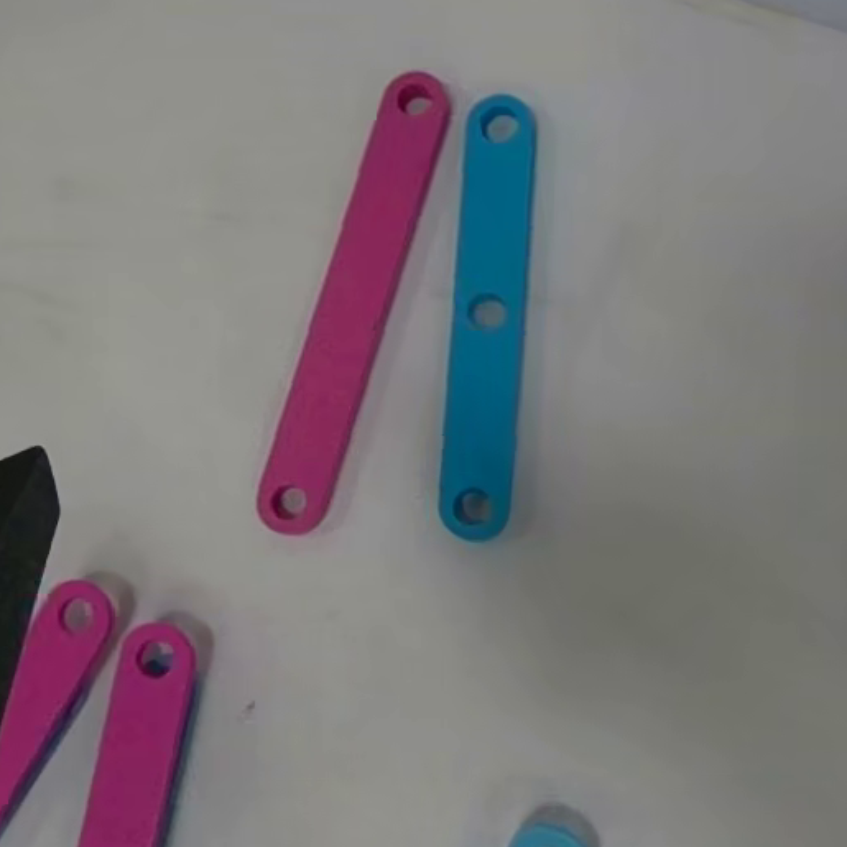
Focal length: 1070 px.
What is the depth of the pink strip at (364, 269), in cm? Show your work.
Physical size ≈ 12.8 cm
Endpoints: (282, 532), (425, 74)
Size in pixels = sqrt((425 - 282)^2 + (532 - 74)^2) = 480 px
Distance from the camera = focal length * physical size / size in pixels = 1070 * 12.8 / 480 = 28.5 cm
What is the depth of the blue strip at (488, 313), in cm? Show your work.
Physical size ≈ 11.8 cm
Endpoints: (472, 540), (505, 96)
Size in pixels = sqrt((505 - 472)^2 + (540 - 96)^2) = 445 px
Distance from the camera = focal length * physical size / size in pixels = 1070 * 11.8 / 445 = 28.4 cm
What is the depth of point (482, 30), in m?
0.296
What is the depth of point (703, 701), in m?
0.260
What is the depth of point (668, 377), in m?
0.273
